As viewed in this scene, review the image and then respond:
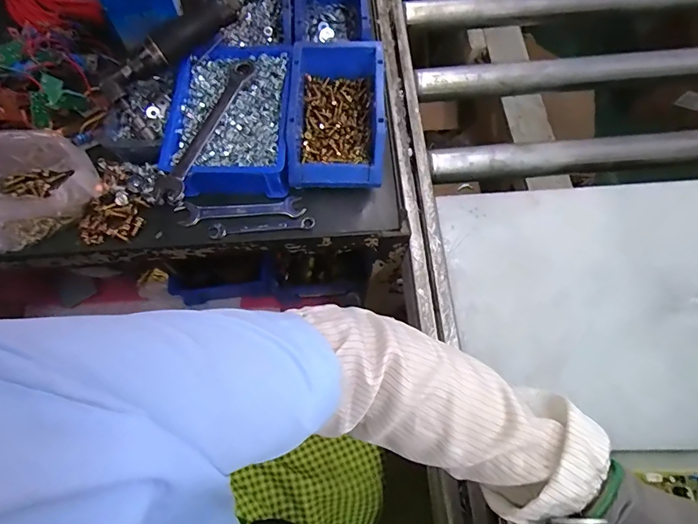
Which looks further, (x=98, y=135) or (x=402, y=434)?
(x=98, y=135)

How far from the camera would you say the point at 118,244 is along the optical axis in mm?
501

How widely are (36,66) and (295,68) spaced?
334 mm

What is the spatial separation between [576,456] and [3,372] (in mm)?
338

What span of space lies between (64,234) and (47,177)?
0.287 feet

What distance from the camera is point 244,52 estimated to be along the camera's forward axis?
545 mm

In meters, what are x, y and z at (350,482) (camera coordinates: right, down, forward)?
(0.001, 0.278, 0.544)

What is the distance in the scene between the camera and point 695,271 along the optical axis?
20.79 inches

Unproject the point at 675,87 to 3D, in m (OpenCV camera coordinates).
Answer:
(0.979, -0.524, 1.360)

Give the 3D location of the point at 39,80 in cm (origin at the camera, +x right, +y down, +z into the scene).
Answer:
(-40.1, -23.6, 53.6)

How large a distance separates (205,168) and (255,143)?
0.222ft

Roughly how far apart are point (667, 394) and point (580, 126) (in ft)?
2.720

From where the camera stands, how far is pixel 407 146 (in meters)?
0.596

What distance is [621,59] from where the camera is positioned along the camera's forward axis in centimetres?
66.2

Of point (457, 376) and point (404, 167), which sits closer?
point (457, 376)

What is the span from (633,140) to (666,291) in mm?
232

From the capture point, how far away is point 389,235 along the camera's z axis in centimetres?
51.9

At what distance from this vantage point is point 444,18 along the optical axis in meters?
0.711

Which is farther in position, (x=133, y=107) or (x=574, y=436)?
(x=133, y=107)

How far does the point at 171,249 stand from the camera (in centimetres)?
50.2

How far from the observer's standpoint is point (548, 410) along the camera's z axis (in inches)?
14.68
